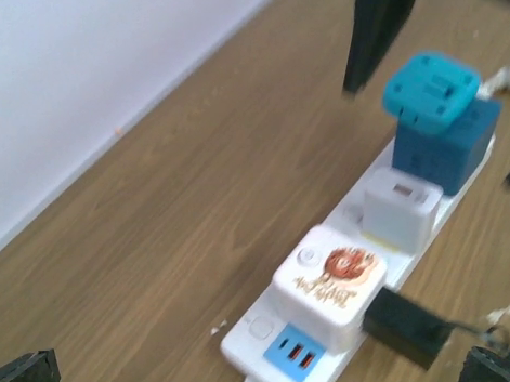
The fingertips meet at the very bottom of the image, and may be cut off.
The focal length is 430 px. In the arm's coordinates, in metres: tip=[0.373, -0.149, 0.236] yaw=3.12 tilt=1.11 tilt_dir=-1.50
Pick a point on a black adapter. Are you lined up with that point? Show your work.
Black adapter: pixel (416, 333)
Where the gripper would land if lowered straight down: below the picture
Offset right in the picture ≈ 0.068 m
Offset up in the picture ≈ 0.071 m
Picture right, in the arm's axes = (cos(yaw), sin(yaw)) = (cos(3.12), sin(3.12)) = (-1.000, 0.022)
Picture up, in the arm's axes = (-sin(yaw), cos(yaw)) = (-0.022, -1.000)
Move = offset right × picture right + offset up × picture up = 0.068 × (-1.000, 0.022) + 0.071 × (-0.022, -1.000) = (-0.070, -0.070) m
Target = tip + move = (0.373, -0.149) + (-0.070, -0.070) = (0.303, -0.219) m
Length of the move = √((-0.070)² + (-0.070)²) = 0.099 m
Lined up (within 0.02 m)? 0.099 ≥ 0.02, so no
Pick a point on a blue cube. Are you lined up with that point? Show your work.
Blue cube: pixel (444, 158)
Where the gripper would land if lowered straight down: below the picture
Offset right in the picture ≈ 0.121 m
Offset up in the picture ≈ 0.207 m
Picture right, in the arm's axes = (cos(yaw), sin(yaw)) = (cos(3.12), sin(3.12)) = (-1.000, 0.022)
Picture up, in the arm's axes = (-sin(yaw), cos(yaw)) = (-0.022, -1.000)
Move = offset right × picture right + offset up × picture up = 0.121 × (-1.000, 0.022) + 0.207 × (-0.022, -1.000) = (-0.126, -0.204) m
Target = tip + move = (0.373, -0.149) + (-0.126, -0.204) = (0.247, -0.353) m
Length of the move = √((-0.126)² + (-0.204)²) = 0.240 m
Lined up (within 0.02 m)? 0.240 ≥ 0.02, so no
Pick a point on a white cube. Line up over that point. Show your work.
White cube: pixel (329, 279)
Where the gripper would land if lowered straight down: below the picture
Offset right in the picture ≈ 0.021 m
Offset up in the picture ≈ 0.101 m
Picture right, in the arm's axes = (cos(yaw), sin(yaw)) = (cos(3.12), sin(3.12)) = (-1.000, 0.022)
Picture up, in the arm's axes = (-sin(yaw), cos(yaw)) = (-0.022, -1.000)
Move = offset right × picture right + offset up × picture up = 0.021 × (-1.000, 0.022) + 0.101 × (-0.022, -1.000) = (-0.023, -0.101) m
Target = tip + move = (0.373, -0.149) + (-0.023, -0.101) = (0.350, -0.250) m
Length of the move = √((-0.023)² + (-0.101)²) = 0.104 m
Lined up to begin with (within 0.02 m)? 0.104 ≥ 0.02, so no
